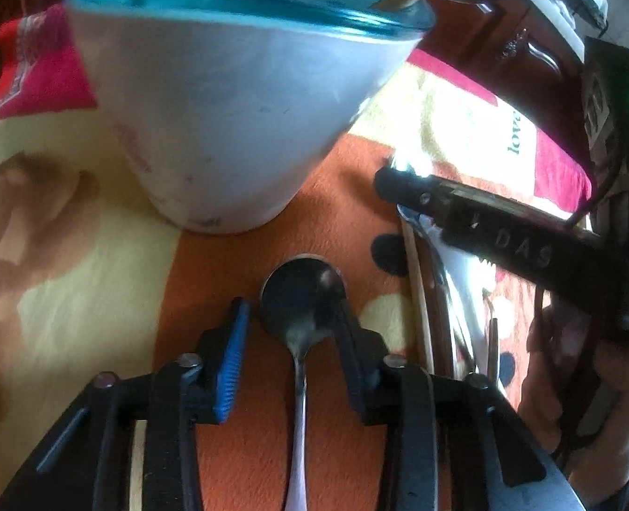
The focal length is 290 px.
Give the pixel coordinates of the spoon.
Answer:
(302, 303)

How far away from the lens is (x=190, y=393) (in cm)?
6.6

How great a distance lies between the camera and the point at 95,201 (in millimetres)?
118

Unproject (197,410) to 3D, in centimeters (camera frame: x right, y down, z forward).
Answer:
(-2.9, 4.1, 6.2)

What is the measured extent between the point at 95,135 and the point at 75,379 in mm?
142

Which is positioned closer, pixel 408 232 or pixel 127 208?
pixel 127 208

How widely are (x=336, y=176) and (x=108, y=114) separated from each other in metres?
0.14

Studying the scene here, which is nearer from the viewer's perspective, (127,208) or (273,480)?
(273,480)

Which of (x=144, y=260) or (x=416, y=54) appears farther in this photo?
(x=416, y=54)

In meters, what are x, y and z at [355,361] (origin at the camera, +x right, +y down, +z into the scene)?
(0.013, 0.032, 0.082)

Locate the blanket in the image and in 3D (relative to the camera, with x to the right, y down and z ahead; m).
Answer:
(60, 270), at (-0.123, 0.010, 0.100)

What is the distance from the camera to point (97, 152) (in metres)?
0.13

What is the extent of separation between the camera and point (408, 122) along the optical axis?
8.21 inches

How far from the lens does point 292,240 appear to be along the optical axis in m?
0.15

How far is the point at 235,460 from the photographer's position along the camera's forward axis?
100 millimetres

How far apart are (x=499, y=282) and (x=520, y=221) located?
0.15 meters

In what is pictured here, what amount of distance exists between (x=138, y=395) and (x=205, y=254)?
8.0cm

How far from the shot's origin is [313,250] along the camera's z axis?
5.97 inches

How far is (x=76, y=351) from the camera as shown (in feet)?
0.30
